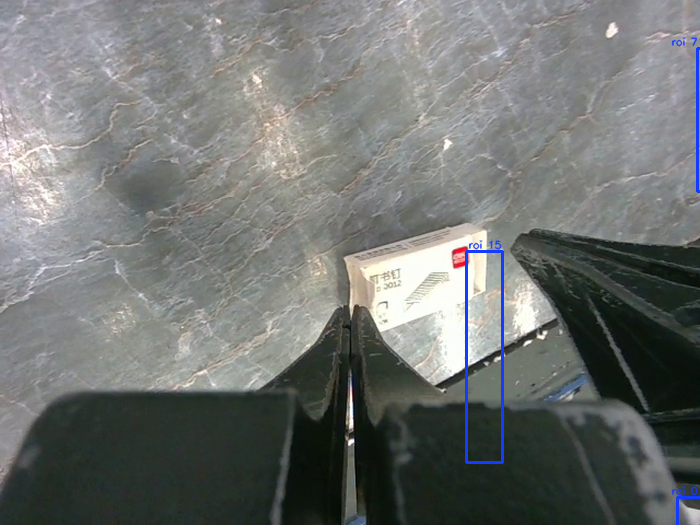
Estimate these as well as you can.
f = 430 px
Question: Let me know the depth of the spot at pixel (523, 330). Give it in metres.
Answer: 0.246 m

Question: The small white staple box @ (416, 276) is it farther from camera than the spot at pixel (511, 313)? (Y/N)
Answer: N

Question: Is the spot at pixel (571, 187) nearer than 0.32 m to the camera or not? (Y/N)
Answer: Y

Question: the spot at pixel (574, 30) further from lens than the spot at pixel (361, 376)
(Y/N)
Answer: Y

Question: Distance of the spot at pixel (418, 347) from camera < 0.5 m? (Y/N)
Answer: Y

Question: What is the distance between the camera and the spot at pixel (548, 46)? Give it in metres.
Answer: 0.179 m

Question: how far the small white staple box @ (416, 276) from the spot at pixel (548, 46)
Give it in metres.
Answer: 0.113 m

